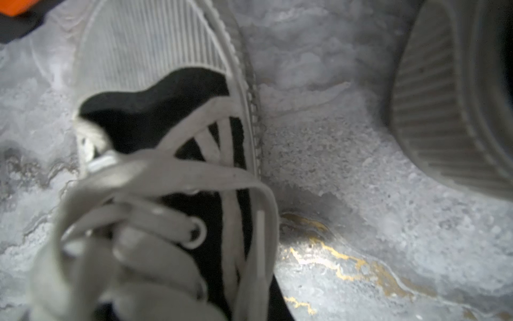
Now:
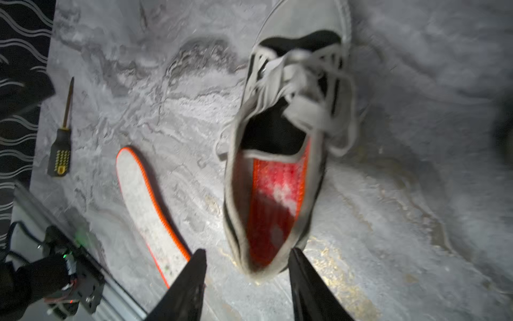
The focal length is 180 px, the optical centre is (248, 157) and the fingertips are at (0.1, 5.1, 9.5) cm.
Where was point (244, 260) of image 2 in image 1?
out of view
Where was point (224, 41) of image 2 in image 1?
[14, 149]
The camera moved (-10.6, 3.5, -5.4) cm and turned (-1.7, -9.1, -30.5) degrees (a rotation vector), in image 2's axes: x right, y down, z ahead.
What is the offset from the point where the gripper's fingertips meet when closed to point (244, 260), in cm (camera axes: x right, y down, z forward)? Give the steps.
Same point in image 1: out of view, so can't triangulate
Depth ≈ 13.1 cm
Right of the camera ≈ -0.3 cm
Down from the camera ≈ 7.0 cm
From the fingertips = (right, down, depth) - fingertips = (-0.3, 7.0, 13.1) - (0.1, 5.1, 9.5) = (-0.4, 1.9, 3.6) cm
Would closing now pinch that exact spot? no
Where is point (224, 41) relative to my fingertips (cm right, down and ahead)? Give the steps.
Same point in image 1: (14, 149)
Lens distortion: small
With the camera's turn undone = (14, 149) rotated by (1.7, 9.1, 30.5) degrees = (106, 52)
Parallax in x = 106 - 224 = -118 px
Pixels from centre = 106 - 248 = -142 px
Depth = (focal length * move right - pixels from centre * move ahead) / parallax = (180 * (-10.6) - (-142) * (-5.4)) / (-118) = (-1908 - 766.8) / (-118) = -2674.8 / (-118) = 22.7 cm
Right of the camera ≈ -3.0 cm
Down from the camera ≈ -13.6 cm
From the fingertips = (right, down, depth) - fingertips = (-3.0, -13.6, 22.7) - (0.1, 5.1, 9.5) = (-3.1, -18.7, 13.2) cm
Would closing now pinch that exact spot? no
